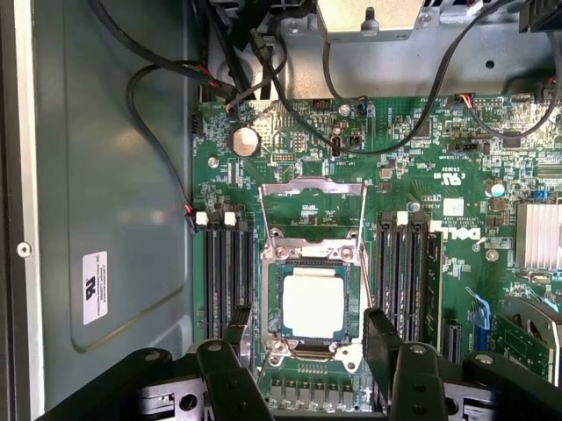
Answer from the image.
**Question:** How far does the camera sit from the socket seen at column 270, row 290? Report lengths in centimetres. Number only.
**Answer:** 25

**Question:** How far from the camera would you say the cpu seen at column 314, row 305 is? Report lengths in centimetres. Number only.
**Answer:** 24

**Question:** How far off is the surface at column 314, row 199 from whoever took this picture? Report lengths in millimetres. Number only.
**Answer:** 246

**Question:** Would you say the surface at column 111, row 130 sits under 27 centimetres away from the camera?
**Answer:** Yes

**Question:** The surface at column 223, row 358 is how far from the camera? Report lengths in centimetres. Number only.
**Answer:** 10

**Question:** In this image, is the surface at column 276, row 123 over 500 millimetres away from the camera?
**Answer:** No

